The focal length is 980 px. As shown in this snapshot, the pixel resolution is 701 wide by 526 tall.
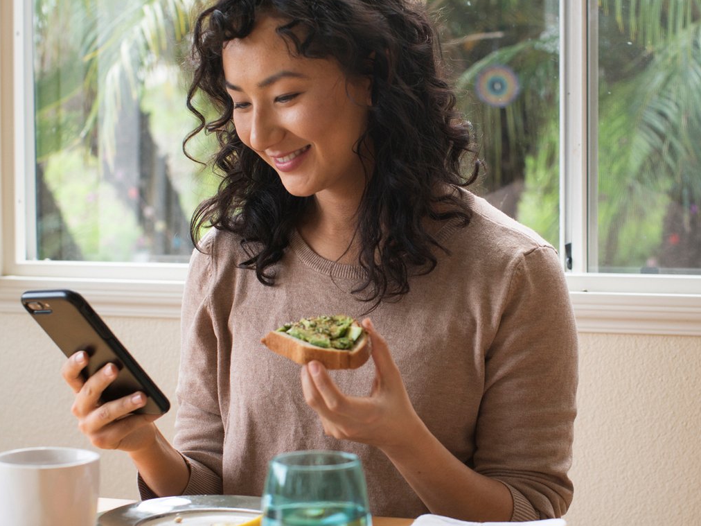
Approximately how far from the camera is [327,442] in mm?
1419

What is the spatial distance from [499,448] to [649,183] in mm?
1019

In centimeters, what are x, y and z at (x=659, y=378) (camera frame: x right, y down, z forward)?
(66, 25, 207)

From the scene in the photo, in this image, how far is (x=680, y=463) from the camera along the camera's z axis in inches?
81.3

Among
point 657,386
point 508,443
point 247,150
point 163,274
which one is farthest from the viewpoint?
point 163,274

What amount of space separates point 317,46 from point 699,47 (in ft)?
3.60

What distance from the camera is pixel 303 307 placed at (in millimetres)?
1497

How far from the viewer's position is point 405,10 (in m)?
1.51

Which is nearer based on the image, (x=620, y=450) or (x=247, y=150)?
(x=247, y=150)

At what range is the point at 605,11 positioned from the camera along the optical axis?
217 centimetres

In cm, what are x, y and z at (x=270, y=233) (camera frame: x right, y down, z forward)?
(-13, -5, 157)

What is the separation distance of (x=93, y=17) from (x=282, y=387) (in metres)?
1.52

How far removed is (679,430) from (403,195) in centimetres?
97

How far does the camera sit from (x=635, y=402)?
6.86 feet

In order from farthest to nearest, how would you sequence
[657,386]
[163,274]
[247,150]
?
[163,274], [657,386], [247,150]

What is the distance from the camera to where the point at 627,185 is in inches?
85.7

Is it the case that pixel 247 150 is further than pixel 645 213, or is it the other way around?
pixel 645 213

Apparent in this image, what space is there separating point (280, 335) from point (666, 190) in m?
1.26

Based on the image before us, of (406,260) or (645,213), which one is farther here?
(645,213)

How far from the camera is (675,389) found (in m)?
2.06

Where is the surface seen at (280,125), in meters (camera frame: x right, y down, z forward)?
(-0.10, -0.20, 1.41)

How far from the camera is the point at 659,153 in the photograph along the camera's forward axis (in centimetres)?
215

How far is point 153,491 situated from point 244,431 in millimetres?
153
